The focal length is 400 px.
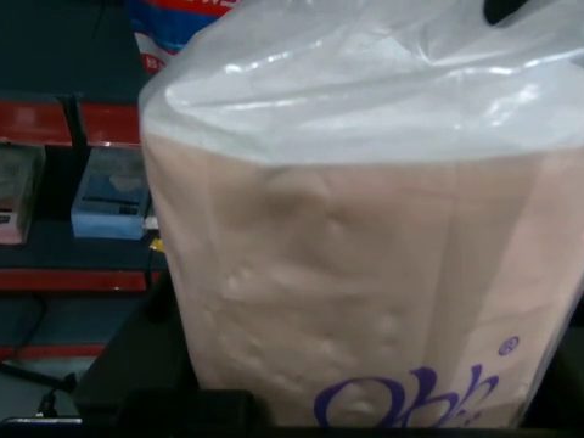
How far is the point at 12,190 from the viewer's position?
732mm

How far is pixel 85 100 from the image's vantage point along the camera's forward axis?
14.39 inches

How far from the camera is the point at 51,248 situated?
730 mm

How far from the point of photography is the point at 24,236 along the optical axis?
0.725m

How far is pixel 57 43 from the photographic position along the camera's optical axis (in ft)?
1.294

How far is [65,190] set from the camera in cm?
77.3

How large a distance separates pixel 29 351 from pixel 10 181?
0.483 m

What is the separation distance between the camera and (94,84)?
0.373 meters

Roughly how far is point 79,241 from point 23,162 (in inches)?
7.19

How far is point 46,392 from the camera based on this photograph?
1.001 m

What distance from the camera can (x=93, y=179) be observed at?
0.749 m

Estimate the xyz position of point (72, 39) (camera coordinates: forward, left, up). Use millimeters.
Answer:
(400, 211, 174)

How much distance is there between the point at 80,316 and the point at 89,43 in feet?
2.722

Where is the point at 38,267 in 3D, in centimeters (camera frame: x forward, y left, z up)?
(71.6, 43.4, -8.3)

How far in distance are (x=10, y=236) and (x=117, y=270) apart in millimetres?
181

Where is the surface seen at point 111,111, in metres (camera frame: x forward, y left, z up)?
(0.367, 0.160, 0.096)
